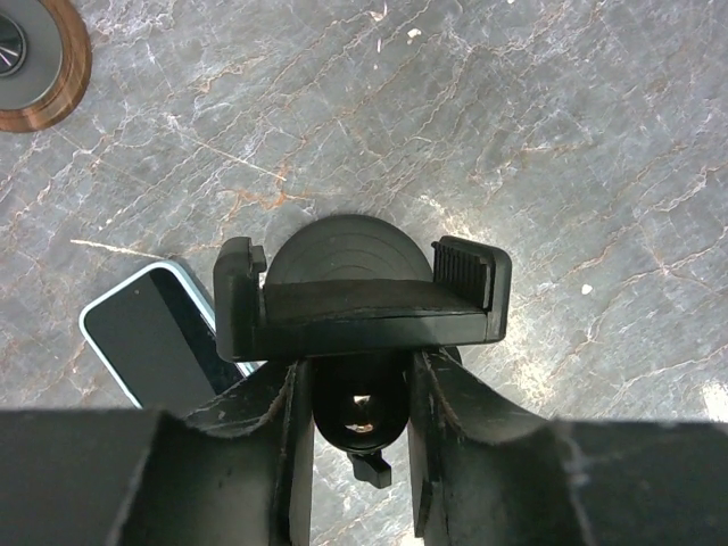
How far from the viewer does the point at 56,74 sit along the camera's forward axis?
26.3 centimetres

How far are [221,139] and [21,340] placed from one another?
0.188 metres

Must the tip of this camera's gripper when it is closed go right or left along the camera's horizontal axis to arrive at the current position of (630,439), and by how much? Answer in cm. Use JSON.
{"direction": "right", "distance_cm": 2.1}

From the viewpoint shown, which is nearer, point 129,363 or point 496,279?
point 496,279

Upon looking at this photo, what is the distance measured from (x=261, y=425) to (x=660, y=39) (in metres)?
0.345

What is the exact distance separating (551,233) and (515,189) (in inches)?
1.52

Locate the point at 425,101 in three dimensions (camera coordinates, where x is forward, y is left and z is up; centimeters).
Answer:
(28.3, -3.5, 11.0)

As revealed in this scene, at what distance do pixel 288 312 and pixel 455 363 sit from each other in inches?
1.64

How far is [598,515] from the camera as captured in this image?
0.030 m

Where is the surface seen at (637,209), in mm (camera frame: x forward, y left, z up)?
(298, -180, 44)

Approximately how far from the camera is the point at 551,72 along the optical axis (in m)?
0.284

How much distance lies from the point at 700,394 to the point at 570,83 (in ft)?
0.779

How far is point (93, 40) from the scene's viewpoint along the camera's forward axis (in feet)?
0.886

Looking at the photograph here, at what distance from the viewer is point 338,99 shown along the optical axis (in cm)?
28.1

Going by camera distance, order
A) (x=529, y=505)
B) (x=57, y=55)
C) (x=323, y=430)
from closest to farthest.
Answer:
(x=529, y=505) < (x=323, y=430) < (x=57, y=55)

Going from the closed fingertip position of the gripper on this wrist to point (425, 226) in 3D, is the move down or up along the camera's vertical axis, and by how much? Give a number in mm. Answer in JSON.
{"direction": "up", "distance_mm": 50}

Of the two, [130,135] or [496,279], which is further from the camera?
[130,135]

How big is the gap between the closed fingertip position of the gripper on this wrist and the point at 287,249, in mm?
142

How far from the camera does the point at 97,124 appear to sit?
0.276 m

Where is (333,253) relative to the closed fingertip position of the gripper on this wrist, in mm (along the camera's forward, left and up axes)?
(126, 21, 32)

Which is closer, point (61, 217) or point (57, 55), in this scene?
point (57, 55)

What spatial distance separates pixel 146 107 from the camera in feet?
0.907

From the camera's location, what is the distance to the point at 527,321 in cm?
30.5

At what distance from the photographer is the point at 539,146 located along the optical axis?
0.951 ft

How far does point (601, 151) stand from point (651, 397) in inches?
6.98

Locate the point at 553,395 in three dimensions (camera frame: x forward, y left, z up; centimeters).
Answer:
(31.2, -12.9, -8.5)

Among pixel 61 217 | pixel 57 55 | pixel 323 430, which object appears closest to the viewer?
pixel 323 430
